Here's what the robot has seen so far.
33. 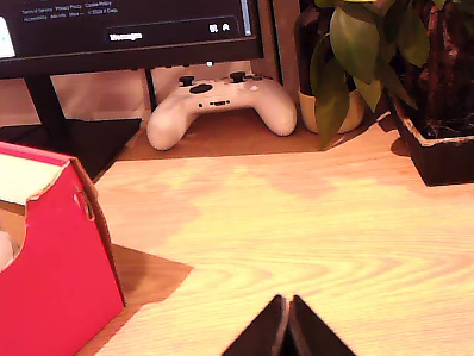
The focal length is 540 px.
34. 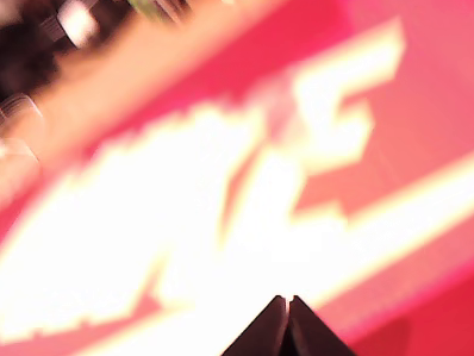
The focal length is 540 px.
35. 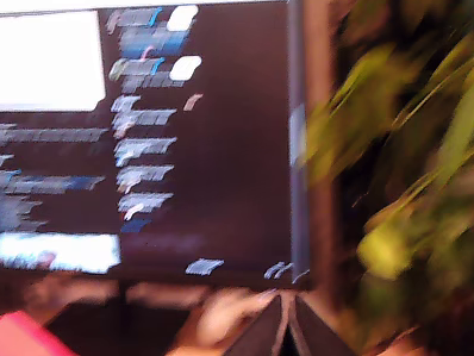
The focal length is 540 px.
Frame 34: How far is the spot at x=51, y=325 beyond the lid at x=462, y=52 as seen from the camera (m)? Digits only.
0.053

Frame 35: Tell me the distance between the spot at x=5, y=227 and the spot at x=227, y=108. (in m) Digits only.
0.297

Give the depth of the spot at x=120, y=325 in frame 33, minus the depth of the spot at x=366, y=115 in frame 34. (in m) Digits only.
0.134

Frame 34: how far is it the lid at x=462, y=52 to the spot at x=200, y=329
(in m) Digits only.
0.143

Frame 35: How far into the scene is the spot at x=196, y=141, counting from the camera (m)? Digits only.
0.544

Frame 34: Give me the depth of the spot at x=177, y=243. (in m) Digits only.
0.238

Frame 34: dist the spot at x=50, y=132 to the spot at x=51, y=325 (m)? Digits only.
0.492

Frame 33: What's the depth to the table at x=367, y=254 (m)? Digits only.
0.370

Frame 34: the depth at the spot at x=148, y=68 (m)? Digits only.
0.655

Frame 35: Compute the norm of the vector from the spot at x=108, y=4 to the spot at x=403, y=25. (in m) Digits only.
0.306

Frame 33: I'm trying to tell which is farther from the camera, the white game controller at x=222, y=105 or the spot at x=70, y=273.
white game controller at x=222, y=105

